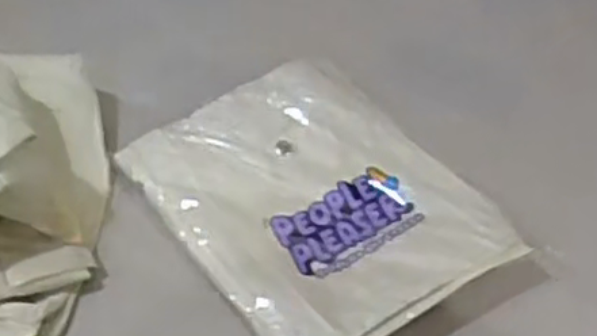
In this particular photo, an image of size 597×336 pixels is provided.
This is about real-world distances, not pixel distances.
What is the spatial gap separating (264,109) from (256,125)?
0.061ft

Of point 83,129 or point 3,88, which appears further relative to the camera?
point 83,129

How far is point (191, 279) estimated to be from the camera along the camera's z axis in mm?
744

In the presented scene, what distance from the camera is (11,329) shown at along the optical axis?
27.48 inches

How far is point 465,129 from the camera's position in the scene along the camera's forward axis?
3.647 feet

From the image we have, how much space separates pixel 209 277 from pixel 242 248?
37 millimetres

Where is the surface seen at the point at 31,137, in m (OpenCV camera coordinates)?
(-0.204, -0.023, 0.711)

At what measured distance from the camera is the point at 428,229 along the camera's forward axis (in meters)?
0.766

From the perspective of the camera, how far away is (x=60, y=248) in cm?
73.9

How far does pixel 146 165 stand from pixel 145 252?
8.9 centimetres

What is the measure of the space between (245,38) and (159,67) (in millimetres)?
120

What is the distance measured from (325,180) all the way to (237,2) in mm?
380

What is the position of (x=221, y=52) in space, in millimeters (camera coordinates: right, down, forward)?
(-94, -141, 1140)

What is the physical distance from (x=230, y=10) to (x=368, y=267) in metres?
0.481

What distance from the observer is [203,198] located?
78.0 centimetres

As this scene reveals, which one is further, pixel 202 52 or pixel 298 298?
pixel 202 52

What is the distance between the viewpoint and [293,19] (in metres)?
1.196

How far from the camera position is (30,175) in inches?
28.07

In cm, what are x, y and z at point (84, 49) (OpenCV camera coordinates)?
(-25.0, -13.8, 109.0)

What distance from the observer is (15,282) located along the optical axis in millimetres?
717

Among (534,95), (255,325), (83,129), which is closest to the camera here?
(255,325)

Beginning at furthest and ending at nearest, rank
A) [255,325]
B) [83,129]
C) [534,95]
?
[534,95]
[83,129]
[255,325]
